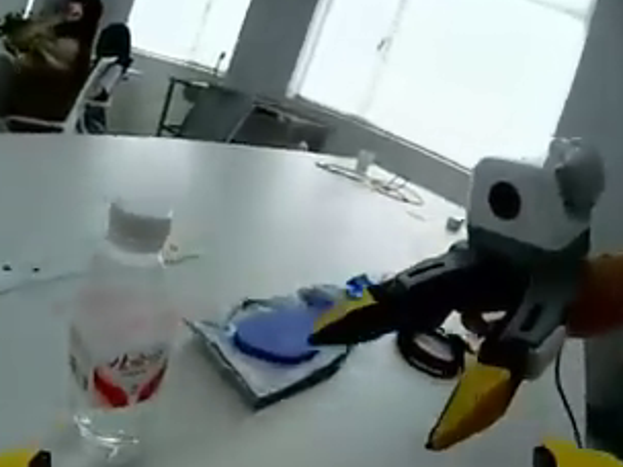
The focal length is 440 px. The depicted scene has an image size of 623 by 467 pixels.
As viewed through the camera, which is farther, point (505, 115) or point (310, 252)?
point (505, 115)

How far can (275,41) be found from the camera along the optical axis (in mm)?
2977

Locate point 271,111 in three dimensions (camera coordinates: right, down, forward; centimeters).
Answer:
(-25.1, -78.6, 269.2)

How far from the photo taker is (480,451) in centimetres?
37.9

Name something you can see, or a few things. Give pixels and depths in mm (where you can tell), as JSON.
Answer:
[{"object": "white power strip", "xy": [15, 273], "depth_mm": 377}, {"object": "black cable", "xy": [429, 351]}, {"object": "clear water bottle", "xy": [117, 361]}]

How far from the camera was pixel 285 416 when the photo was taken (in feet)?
1.139

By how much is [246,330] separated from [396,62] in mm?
2547

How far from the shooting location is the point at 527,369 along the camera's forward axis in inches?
7.40

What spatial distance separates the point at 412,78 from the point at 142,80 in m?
2.565

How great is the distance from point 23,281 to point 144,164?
54.7cm

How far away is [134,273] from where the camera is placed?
0.201 metres

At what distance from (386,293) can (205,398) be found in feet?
0.592

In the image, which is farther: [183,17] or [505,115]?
[183,17]

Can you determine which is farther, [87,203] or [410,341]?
[87,203]

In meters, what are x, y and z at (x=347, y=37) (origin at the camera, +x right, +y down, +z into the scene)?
(0.255, -1.350, 2.755)

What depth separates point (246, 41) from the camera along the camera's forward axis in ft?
10.202

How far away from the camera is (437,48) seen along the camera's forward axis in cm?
243.3

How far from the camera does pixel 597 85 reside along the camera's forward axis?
74.22 inches
